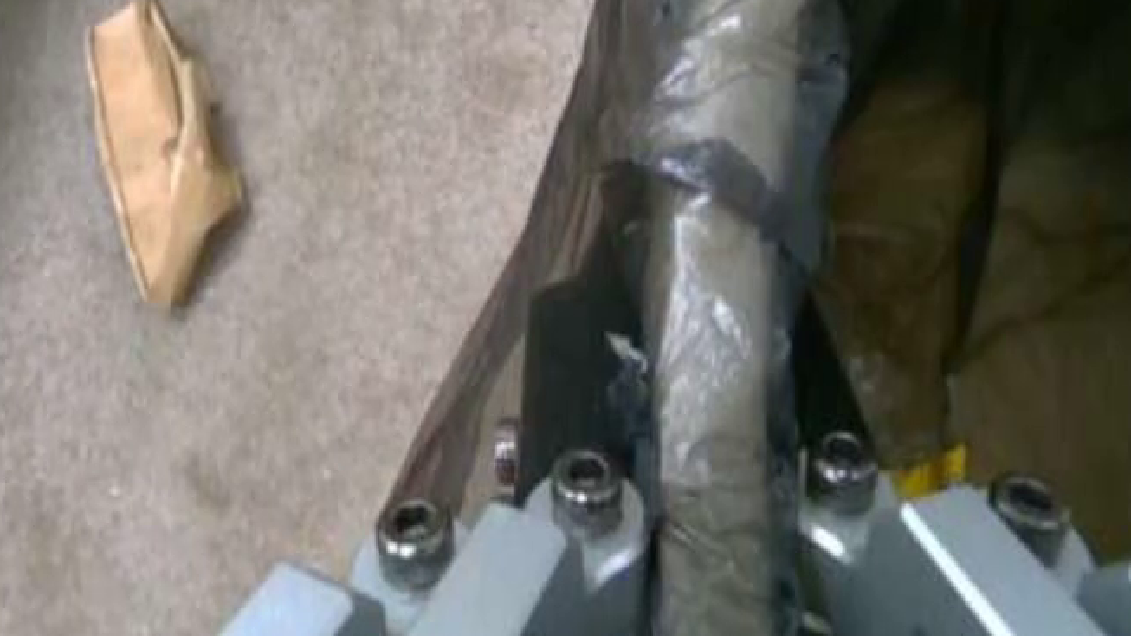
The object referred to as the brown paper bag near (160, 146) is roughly 18.6 centimeters long.
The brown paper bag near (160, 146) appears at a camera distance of 59.1 centimeters.
